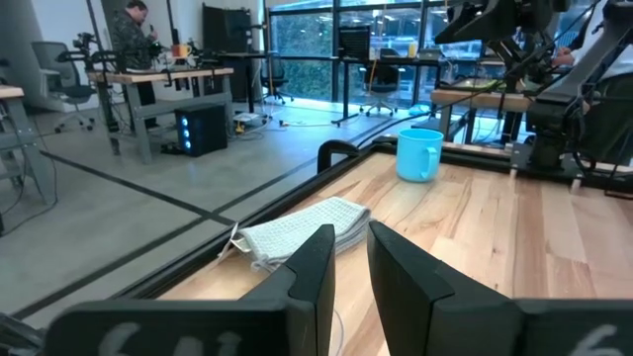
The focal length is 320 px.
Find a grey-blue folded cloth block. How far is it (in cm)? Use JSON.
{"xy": [296, 232], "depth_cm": 42.4}
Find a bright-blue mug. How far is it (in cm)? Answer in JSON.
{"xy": [420, 153], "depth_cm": 59.9}
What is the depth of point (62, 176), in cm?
295.8
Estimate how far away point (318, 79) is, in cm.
547.9
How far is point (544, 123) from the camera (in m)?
0.61
